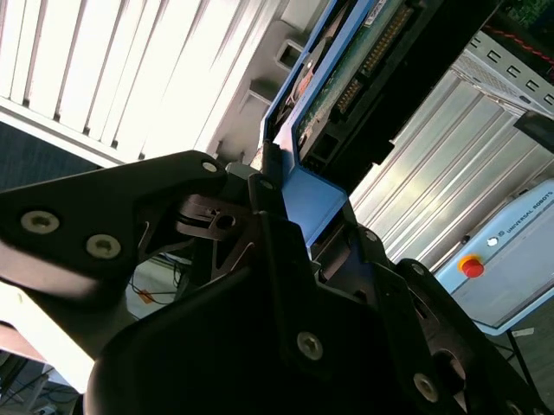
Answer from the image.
### What distance is there between the disk at (346, 78) and the spot at (503, 309), in millimeters? Roughly is fine. Return JSON.
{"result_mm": 674}

### Range to the disk at (346, 78), in millimeters? Roughly is fine. Return JSON.
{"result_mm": 121}

### depth from camera for the spot at (465, 390)
(Unit: millimeters) Roughly is fine. Return JSON.
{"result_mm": 92}

### Does the spot at (58, 225) appear deeper in the image than the spot at (453, 155)? Return JSON.
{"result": false}

### Check whether the distance from the camera to the spot at (503, 309) is below 1000 millimeters. Return JSON.
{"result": true}

### What's the range from the camera to the spot at (528, 336), in millimeters? Roughly is fine. Return JSON.
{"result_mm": 1969}

